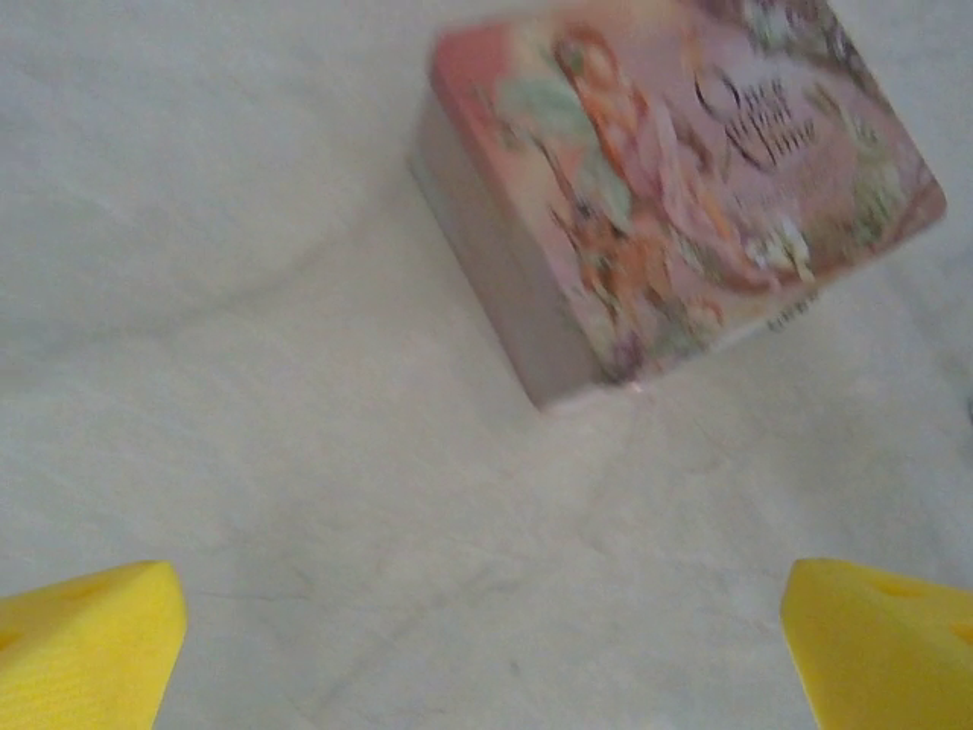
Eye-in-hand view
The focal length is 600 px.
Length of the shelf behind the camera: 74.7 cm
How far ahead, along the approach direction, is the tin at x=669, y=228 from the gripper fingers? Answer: 0.201m
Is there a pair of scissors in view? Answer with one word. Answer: No
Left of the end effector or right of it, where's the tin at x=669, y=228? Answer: right
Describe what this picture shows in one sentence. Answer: A pink box with a colourful fairy-tale style illustration on its lid sits on a pale, marbled surface, with two yellow gripper fingers at the bottom corners.
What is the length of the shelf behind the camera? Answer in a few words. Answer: 74.7 cm
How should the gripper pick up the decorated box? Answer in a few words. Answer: Grip gently by opposite sides.
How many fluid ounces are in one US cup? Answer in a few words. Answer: 8 fluid ounces
